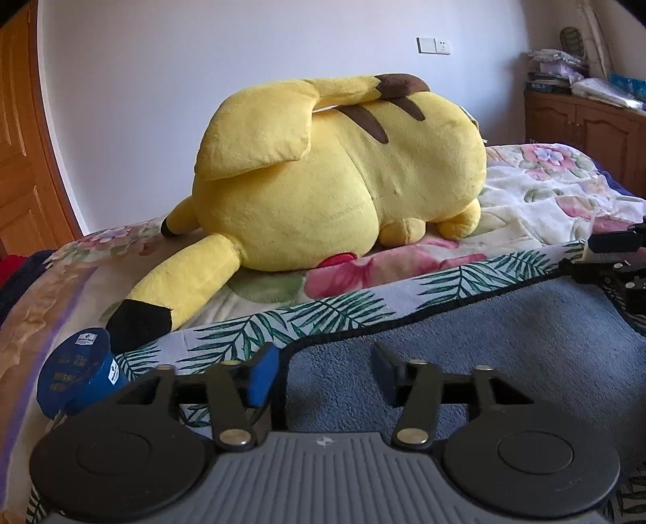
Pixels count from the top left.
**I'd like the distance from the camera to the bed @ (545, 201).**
0.402 m

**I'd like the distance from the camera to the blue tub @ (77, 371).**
0.125 m

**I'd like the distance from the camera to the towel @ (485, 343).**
0.177 m

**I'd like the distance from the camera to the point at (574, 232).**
0.331 m

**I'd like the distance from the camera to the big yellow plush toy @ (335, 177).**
0.294 m

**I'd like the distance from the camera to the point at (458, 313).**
0.206 m

